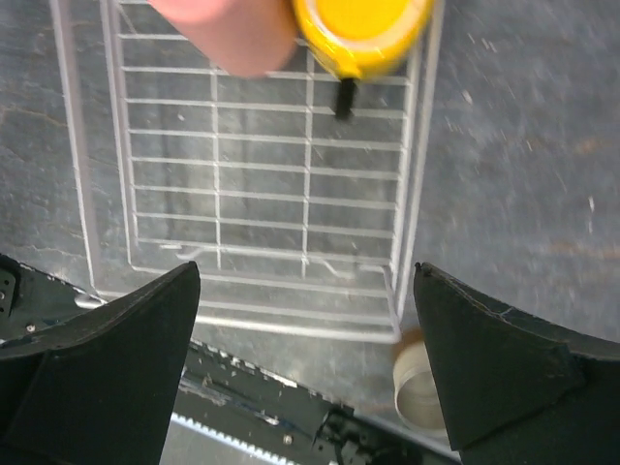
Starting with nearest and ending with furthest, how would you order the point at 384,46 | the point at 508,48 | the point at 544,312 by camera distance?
1. the point at 384,46
2. the point at 508,48
3. the point at 544,312

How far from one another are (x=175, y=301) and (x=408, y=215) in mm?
303

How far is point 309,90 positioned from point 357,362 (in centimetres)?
30.3

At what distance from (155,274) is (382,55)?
0.340m

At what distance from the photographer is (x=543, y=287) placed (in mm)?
391

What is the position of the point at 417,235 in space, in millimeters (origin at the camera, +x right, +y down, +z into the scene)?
(111, 2, 391)

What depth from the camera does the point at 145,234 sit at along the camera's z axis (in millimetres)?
423

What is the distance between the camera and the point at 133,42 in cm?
36.7

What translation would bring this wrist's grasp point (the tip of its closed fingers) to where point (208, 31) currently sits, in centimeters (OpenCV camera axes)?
(-5.5, -13.0, 6.0)

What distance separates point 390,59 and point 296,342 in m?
0.319

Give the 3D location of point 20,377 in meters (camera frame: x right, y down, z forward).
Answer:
(-0.044, 0.022, 0.057)

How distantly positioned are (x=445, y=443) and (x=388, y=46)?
1.481 ft

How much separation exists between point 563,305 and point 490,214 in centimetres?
13.0

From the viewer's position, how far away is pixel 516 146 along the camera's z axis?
35.6 centimetres

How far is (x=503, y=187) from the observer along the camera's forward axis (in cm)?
36.8

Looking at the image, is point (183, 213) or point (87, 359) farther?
point (183, 213)

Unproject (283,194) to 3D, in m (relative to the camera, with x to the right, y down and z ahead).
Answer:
(-0.027, -0.041, 0.393)

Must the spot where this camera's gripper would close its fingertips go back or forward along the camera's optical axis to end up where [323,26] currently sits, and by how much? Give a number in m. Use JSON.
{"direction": "forward", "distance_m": 0.078}

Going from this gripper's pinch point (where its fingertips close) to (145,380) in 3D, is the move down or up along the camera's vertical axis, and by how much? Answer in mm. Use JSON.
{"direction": "down", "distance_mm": 22}

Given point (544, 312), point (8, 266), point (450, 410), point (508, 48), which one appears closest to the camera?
point (450, 410)

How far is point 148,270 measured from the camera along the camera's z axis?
433mm

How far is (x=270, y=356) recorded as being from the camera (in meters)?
0.449

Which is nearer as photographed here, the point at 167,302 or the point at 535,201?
the point at 167,302

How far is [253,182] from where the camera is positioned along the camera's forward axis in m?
0.393

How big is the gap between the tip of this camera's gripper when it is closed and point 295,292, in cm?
27.8

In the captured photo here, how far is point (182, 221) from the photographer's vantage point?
41.3 cm
